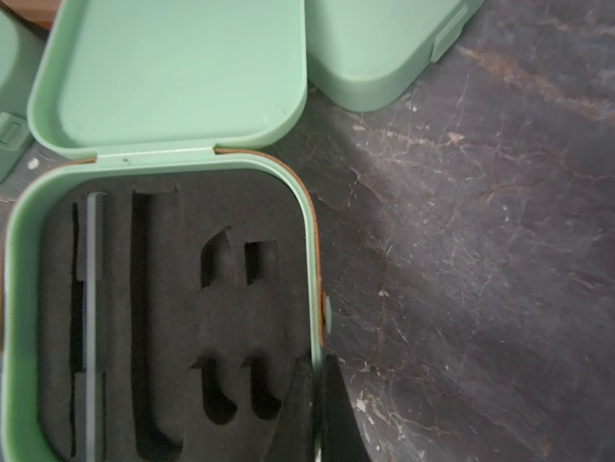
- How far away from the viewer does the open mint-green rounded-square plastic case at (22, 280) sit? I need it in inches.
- about 4.2 inches
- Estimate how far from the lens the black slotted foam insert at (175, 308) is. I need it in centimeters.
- about 10.9 centimeters
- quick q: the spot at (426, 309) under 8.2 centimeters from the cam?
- no
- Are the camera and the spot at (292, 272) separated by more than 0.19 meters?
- no
